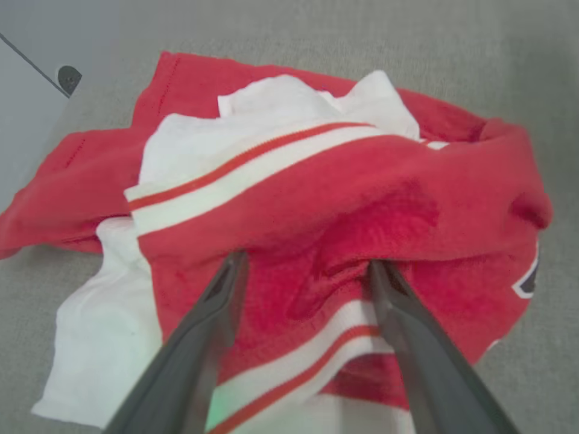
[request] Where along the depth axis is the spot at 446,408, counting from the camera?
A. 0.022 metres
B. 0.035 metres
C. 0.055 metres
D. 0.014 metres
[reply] C. 0.055 metres
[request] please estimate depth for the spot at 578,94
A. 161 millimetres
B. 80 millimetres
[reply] A. 161 millimetres
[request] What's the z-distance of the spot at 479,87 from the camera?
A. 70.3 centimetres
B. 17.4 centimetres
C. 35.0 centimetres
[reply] B. 17.4 centimetres
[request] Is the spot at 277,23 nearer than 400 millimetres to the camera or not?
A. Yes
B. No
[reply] A. Yes
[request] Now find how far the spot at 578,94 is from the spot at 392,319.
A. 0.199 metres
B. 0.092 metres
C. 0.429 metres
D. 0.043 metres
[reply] A. 0.199 metres
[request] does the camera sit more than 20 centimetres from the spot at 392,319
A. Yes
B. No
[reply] B. No
